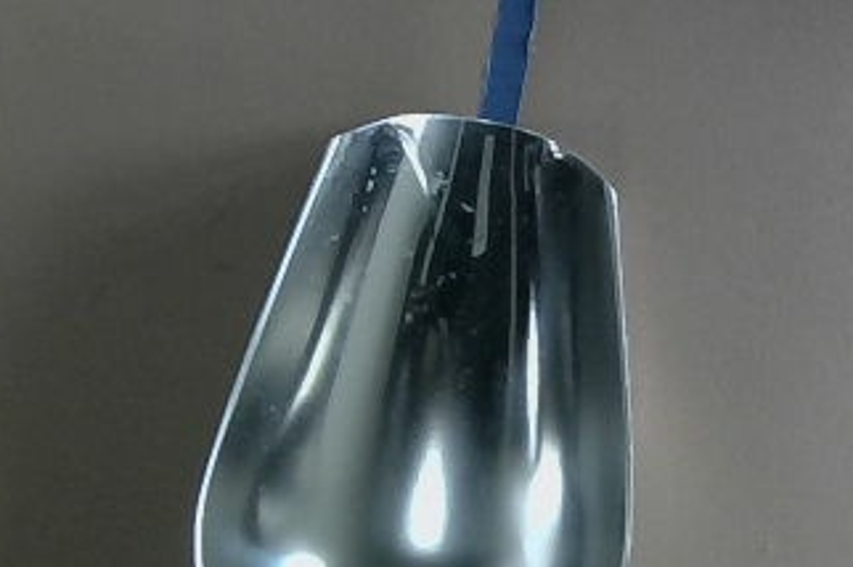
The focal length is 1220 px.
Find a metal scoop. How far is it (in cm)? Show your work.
Position in the image: (417, 464)
Opposite edges: (200, 502), (629, 502)
Size in the image = 629 - 200 = 429 px
Real size ≈ 9.9 cm
Depth = focal length · real size / size in the image = 1220 · 9.9 / 429 = 28.2 cm
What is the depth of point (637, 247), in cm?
32.0
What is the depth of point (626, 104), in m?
0.319
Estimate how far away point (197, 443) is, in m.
0.317
